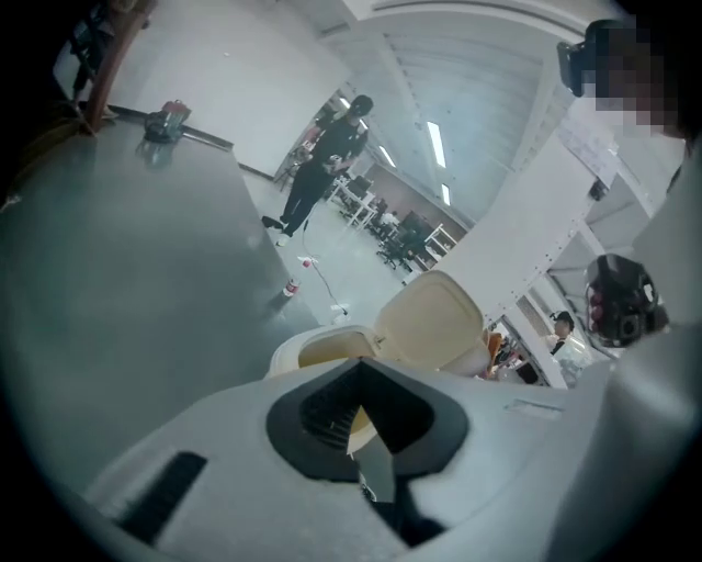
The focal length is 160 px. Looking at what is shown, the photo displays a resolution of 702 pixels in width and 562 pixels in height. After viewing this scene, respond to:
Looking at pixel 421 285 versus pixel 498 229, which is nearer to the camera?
pixel 421 285

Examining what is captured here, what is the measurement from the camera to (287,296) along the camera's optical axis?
86.2cm

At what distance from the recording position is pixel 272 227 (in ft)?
4.661

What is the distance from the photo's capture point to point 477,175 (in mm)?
2572

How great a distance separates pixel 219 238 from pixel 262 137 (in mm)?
2905

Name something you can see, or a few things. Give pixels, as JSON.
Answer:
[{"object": "bin", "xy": [318, 350]}]

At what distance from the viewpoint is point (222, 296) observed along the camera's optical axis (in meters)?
0.601

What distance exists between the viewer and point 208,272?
24.42 inches

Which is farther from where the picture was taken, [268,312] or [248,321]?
[268,312]

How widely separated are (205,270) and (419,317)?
872 millimetres

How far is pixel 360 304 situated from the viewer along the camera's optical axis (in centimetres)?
198.0

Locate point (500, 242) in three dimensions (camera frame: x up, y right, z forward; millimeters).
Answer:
(112, 446, 399)

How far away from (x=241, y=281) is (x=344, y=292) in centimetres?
131.3

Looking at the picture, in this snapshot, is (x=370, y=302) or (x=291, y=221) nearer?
(x=291, y=221)

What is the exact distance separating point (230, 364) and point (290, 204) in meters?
1.731

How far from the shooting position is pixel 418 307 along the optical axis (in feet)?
1.143

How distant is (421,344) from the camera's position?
0.339 metres

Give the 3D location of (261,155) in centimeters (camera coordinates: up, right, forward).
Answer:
(237.6, -175.3, 250.8)
